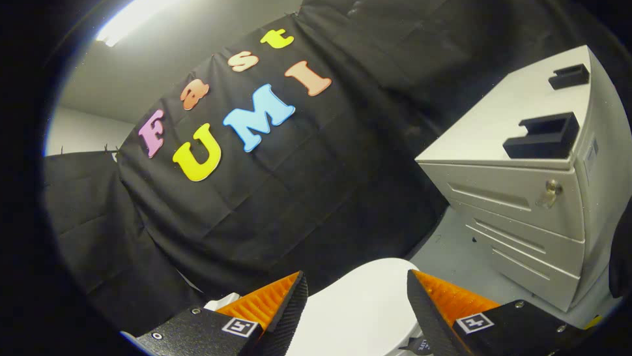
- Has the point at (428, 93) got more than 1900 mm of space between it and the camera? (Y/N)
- N.
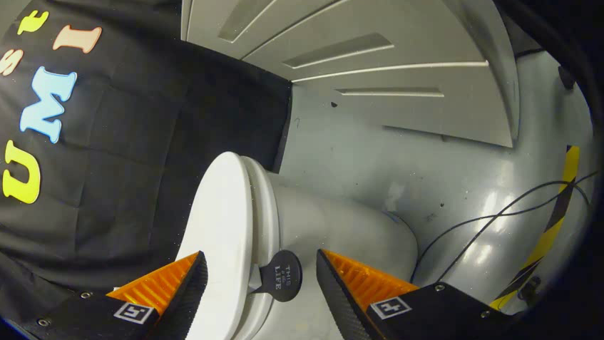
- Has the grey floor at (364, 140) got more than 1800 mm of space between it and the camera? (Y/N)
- N.
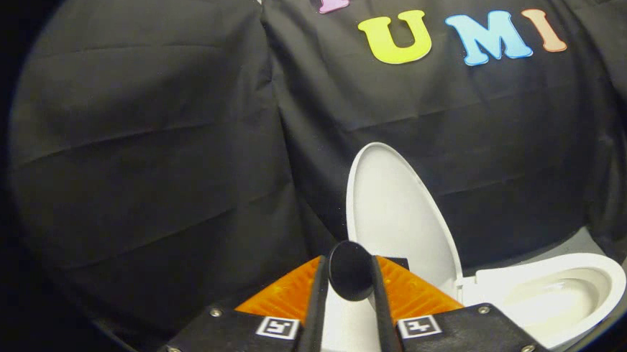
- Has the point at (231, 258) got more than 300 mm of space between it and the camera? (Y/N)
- Y.
